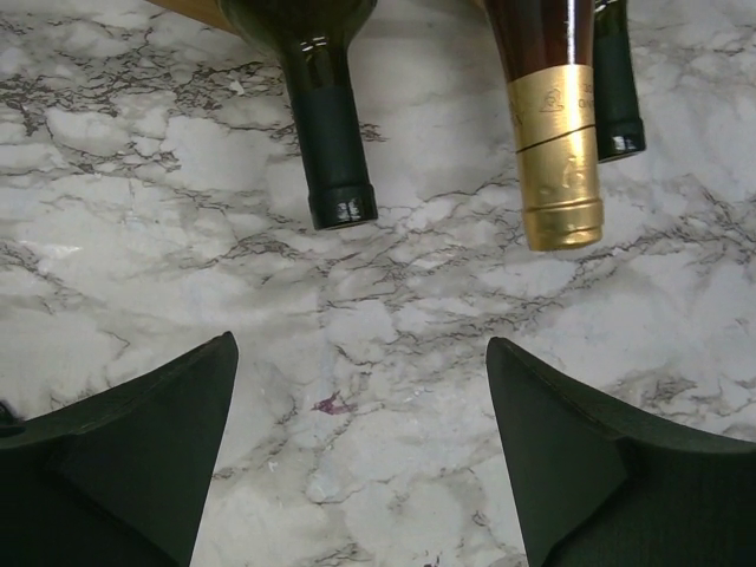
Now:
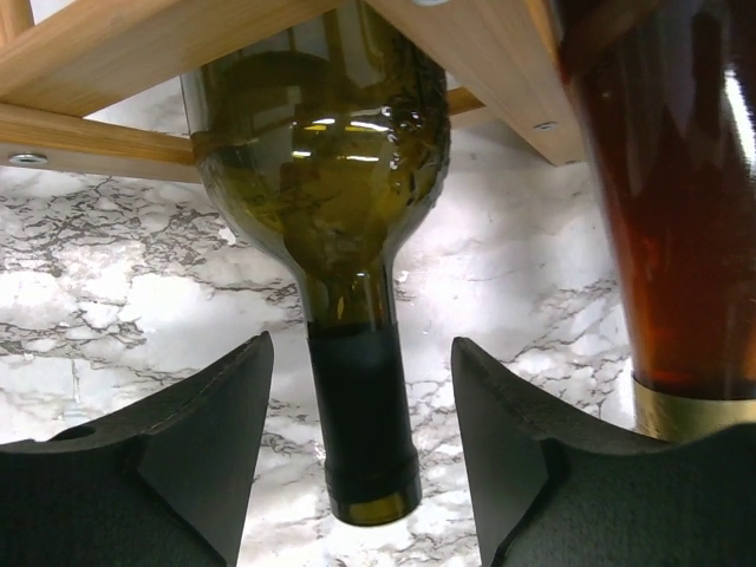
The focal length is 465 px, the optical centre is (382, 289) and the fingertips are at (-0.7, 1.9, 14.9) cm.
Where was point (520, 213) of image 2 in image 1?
[473, 72]
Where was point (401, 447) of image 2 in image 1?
[359, 169]
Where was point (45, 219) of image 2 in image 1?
[103, 73]
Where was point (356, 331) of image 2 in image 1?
[321, 84]
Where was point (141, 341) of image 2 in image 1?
[177, 167]
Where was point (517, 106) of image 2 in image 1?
out of view
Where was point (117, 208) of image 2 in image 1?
[154, 66]
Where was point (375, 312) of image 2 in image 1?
[334, 71]
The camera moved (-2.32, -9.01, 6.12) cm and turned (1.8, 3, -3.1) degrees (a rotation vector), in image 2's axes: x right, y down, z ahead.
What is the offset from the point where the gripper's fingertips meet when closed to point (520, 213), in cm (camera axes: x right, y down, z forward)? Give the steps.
In image 1: (473, 72)
Lens distortion: small
Without the rotation = (473, 72) rotated by (-1.8, -3, 3.1) degrees = (458, 96)
Parallax in y = 96 - 213 = -117 px
Pixels from centre = 96 - 289 = -193 px
Depth = (focal length * move down - pixels from centre * move ahead) / parallax = (465 * (-9.01) - (-193) * 6.12) / (-117) = (-4189.65 - (-1181.16)) / (-117) = -3008.49 / (-117) = 25.7 cm
Right of the camera = (x - centre x) * depth / focal length = (520 - 382) * 25.7 / 465 = 7.6 cm
Down from the camera = (y - centre y) * depth / focal length = (213 - 289) * 25.7 / 465 = -4.2 cm
From the fingertips = (right, down, depth) - fingertips = (7.6, -4.2, 25.7) - (-0.7, 1.9, 14.9) = (8.3, -6.1, 10.8) cm
Between the fingers? no
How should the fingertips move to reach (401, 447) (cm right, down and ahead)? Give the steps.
In image 1: (359, 169)
Lens distortion: small
Without the rotation = (359, 169) rotated by (-1.8, -3, 3.1) degrees = (341, 182)
Parallax in y = 182 - 447 = -265 px
Pixels from centre = 182 - 289 = -107 px
Depth = (focal length * move down - pixels from centre * move ahead) / parallax = (465 * (-9.01) - (-107) * 6.12) / (-265) = (-4189.65 - (-654.84)) / (-265) = -3534.81 / (-265) = 13.3 cm
Right of the camera = (x - centre x) * depth / focal length = (401 - 382) * 13.3 / 465 = 0.5 cm
Down from the camera = (y - centre y) * depth / focal length = (447 - 289) * 13.3 / 465 = 4.5 cm
From the fingertips = (right, down, depth) - fingertips = (0.5, 4.5, 13.3) - (-0.7, 1.9, 14.9) = (1.2, 2.6, -1.6) cm
Between the fingers? maybe
